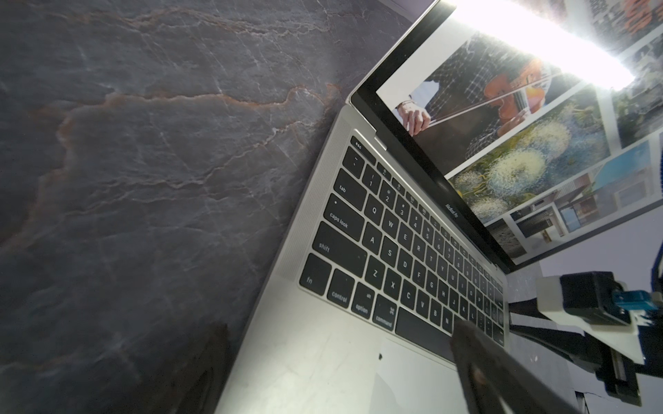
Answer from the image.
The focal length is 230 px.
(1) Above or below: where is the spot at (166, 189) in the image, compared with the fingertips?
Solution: above
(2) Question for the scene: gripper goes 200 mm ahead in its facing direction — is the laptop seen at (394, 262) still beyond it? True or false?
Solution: false
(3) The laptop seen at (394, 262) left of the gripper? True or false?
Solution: false
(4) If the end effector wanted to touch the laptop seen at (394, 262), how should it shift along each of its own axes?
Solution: right by 44 mm; down by 23 mm; forward by 70 mm
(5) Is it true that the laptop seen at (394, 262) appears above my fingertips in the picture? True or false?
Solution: true
